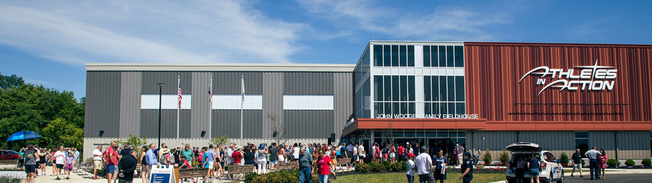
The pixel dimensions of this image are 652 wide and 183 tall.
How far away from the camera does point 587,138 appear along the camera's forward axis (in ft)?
101

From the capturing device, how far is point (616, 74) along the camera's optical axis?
31386 mm

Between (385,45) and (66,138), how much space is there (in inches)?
1638

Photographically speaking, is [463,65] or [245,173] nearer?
[245,173]

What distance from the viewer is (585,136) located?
30.8 metres

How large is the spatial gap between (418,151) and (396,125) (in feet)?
11.5

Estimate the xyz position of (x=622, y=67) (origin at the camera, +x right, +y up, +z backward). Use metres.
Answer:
(18.77, 1.53, -31.56)

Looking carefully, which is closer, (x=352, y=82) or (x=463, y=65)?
(x=463, y=65)

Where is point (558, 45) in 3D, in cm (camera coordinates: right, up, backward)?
(1455, 286, -3115)

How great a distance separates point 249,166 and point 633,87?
25970 mm

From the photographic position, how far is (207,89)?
4050cm

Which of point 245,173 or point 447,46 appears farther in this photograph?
point 447,46

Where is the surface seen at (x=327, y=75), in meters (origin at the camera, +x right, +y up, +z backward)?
(0.11, 1.38, -41.34)

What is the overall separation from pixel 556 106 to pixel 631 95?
5.06m

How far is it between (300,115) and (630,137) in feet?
75.4

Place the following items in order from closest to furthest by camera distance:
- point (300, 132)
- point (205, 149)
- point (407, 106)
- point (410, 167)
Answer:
point (410, 167) → point (205, 149) → point (407, 106) → point (300, 132)

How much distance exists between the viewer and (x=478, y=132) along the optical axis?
99.9 ft

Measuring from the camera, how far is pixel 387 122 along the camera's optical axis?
92.1ft

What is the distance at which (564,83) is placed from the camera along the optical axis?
31.0 meters

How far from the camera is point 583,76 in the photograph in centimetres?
3105

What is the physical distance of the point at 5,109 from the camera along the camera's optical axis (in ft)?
189

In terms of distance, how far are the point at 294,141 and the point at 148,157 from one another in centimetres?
2397

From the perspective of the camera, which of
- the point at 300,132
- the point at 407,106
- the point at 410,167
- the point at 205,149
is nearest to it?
the point at 410,167
